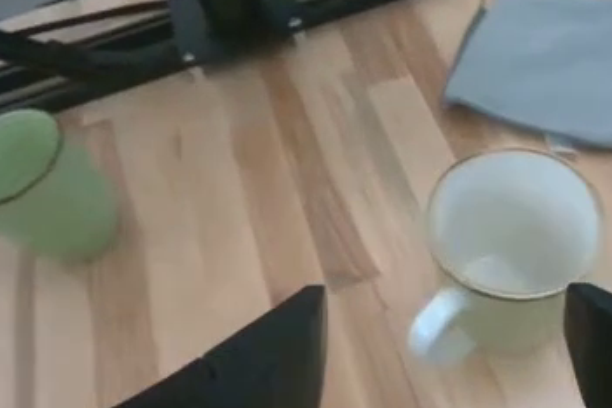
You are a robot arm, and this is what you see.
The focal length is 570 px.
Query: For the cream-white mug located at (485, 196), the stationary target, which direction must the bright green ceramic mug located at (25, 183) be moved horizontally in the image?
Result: right
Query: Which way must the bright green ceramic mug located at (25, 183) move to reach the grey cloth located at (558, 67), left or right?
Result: right
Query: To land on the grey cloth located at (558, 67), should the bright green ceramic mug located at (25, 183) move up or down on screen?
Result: up
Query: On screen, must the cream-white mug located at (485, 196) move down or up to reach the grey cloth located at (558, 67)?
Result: up
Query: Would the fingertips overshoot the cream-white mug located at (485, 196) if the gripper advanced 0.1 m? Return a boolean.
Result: False
